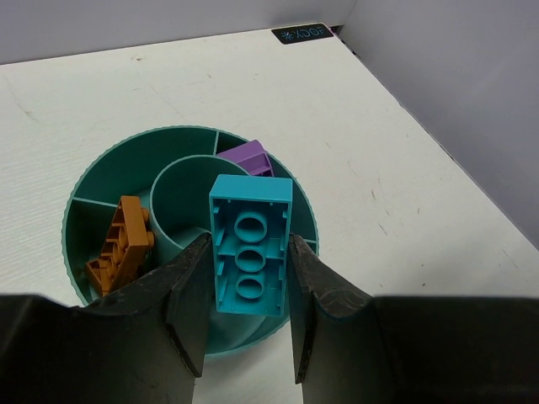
Query: If a box is put right beside the purple lego located at column 249, row 156 on its left-hand side in the picture, is it horizontally closer to the orange lego located at column 128, row 241 than the purple lego located at column 249, row 156 is?
Result: yes
Query: From the camera's view, to which side is the gripper displaced from the orange lego located at column 128, row 241, left or right?
Result: right
Query: Suppose the picture is drawn on a screen starting at its top row. Which shows up first, the orange lego located at column 128, row 241 or the purple lego located at column 249, row 156?
Result: the purple lego
Query: Would pulling the teal bowl located at column 177, row 172 to the left bring it closer to the centre of the photo?
Result: no
Query: Which has less clearance from the photo's top edge, the purple lego located at column 249, row 156 or the orange lego located at column 128, row 241?
Result: the purple lego
